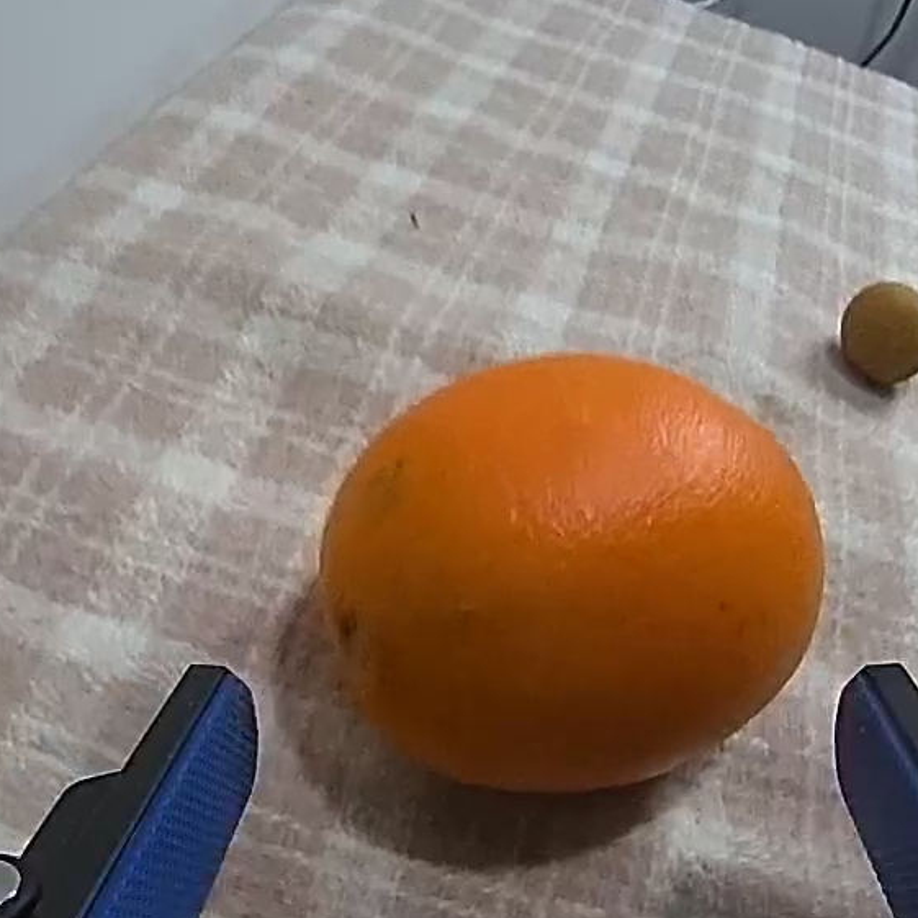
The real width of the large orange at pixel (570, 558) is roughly 0.069 metres.
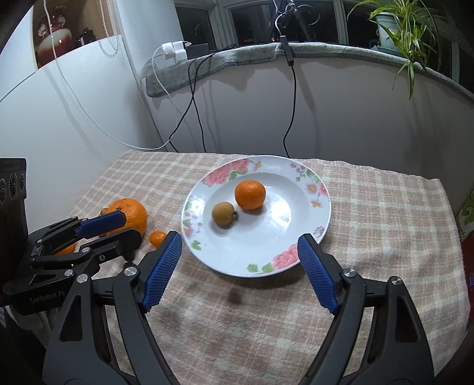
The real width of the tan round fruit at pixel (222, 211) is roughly 0.027 metres.
